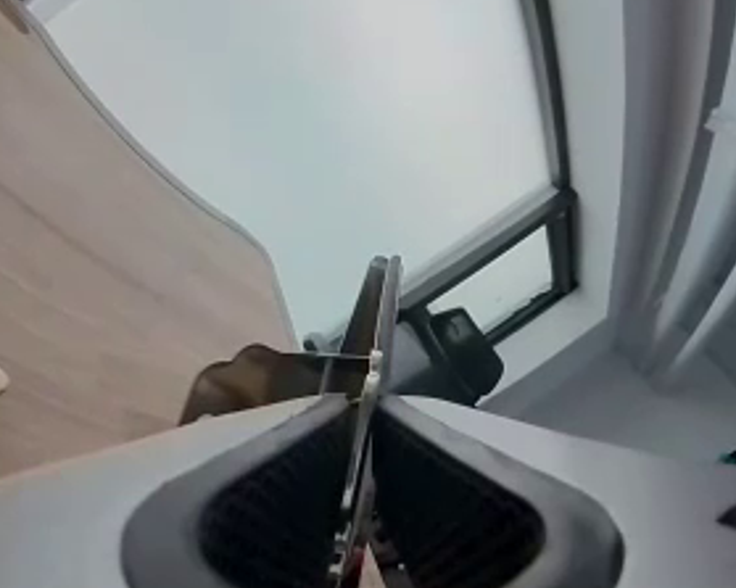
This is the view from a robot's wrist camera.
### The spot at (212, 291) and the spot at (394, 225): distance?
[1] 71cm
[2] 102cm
2

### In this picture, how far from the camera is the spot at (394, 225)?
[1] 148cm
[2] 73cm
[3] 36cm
1

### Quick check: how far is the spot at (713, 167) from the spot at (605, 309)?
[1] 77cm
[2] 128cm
2

